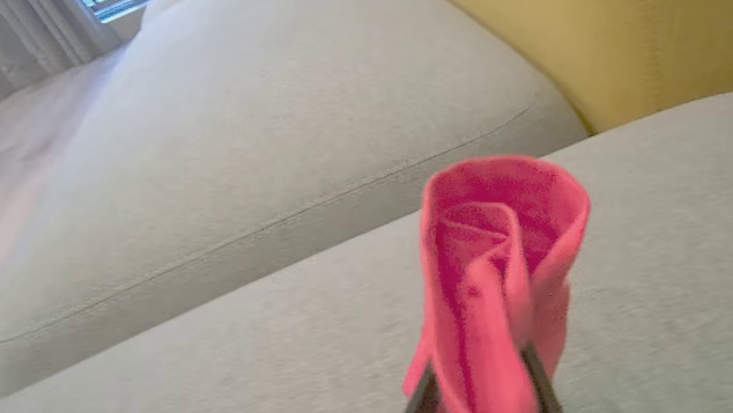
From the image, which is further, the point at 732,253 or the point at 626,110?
the point at 626,110

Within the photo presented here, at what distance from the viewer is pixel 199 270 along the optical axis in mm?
472

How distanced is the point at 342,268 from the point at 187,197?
24.2cm

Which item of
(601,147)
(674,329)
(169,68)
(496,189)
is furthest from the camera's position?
(169,68)

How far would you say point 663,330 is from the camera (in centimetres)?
18.8

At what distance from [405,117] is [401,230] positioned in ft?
0.601

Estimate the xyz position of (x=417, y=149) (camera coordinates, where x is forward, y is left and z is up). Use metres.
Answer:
(0.470, -0.042, 0.045)

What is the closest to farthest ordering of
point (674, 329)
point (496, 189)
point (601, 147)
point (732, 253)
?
1. point (496, 189)
2. point (674, 329)
3. point (732, 253)
4. point (601, 147)

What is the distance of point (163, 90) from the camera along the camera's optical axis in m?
0.767

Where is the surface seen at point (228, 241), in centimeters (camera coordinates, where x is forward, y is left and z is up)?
(47.4, 10.6, -2.9)

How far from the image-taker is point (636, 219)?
0.249 meters

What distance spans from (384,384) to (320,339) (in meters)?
0.052

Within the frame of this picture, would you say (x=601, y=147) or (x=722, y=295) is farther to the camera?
(x=601, y=147)

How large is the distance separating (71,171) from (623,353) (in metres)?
0.627

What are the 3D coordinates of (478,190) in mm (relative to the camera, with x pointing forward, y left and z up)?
(115, -22, 3)

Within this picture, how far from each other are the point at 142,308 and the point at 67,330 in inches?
2.39

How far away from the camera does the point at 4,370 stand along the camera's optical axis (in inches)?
19.30

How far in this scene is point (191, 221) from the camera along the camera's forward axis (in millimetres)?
494

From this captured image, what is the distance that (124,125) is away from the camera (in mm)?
709

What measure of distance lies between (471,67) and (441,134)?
10.2 centimetres

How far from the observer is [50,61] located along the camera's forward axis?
11.399 ft

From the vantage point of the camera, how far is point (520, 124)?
0.473 meters

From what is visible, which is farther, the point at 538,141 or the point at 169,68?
the point at 169,68
